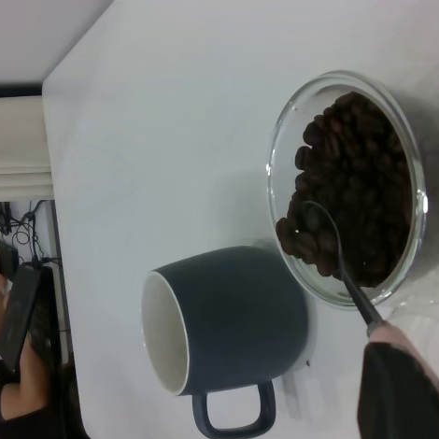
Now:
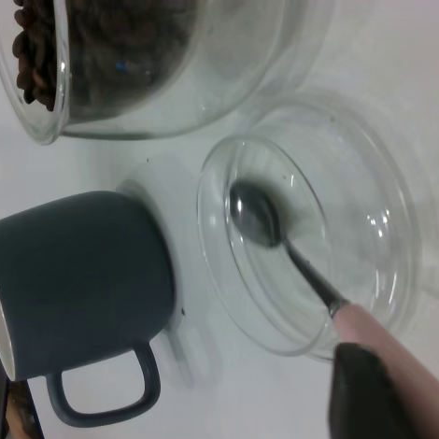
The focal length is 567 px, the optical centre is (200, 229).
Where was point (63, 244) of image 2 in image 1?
[235, 301]
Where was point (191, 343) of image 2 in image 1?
[308, 388]
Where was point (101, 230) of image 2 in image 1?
[262, 292]
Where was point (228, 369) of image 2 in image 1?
[345, 424]
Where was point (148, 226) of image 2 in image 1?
[296, 292]
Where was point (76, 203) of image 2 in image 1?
[240, 260]
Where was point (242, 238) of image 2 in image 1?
hidden
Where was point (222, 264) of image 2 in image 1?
hidden
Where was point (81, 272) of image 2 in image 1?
[246, 328]
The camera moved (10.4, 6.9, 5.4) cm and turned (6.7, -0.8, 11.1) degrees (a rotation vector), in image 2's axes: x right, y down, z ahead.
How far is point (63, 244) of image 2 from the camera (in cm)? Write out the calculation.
Same point in image 1: (235, 301)
Lens distortion: small
With the camera's turn undone = (235, 301) rotated by (-6.7, 0.8, -11.1) degrees = (264, 360)
Shift in x = 264 - 63 = 201 px
Pixels from centre = 264 - 200 = 64 px
Depth = (focal length * move right - pixels from centre * move ahead) / shift = (567 * 10.4 - 64 * 5.4) / 201 = (5896.8 - 345.6) / 201 = 5551.2 / 201 = 27.6 cm
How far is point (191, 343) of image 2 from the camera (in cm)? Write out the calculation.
Same point in image 1: (308, 388)
Lens distortion: small
With the camera's turn undone = (308, 388) rotated by (-6.7, 0.8, -11.1) degrees = (357, 436)
Shift in x = 357 - 191 = 166 px
Pixels from centre = 357 - 200 = 157 px
Depth = (focal length * move right - pixels from centre * move ahead) / shift = (567 * 10.4 - 157 * 5.4) / 166 = (5896.8 - 847.8) / 166 = 5049 / 166 = 30.4 cm
